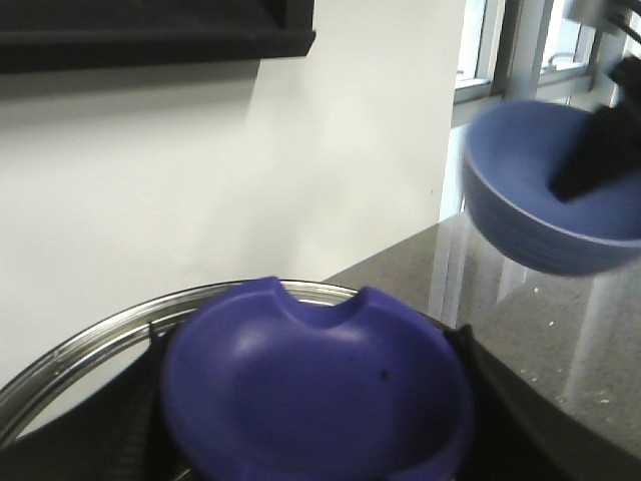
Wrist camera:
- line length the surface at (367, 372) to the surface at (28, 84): 0.363 m
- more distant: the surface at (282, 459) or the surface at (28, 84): the surface at (28, 84)
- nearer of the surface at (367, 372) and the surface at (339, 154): the surface at (367, 372)
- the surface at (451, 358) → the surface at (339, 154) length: 0.530 m
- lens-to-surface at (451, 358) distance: 0.095 m
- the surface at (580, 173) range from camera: 0.380 m
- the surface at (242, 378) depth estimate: 0.093 m
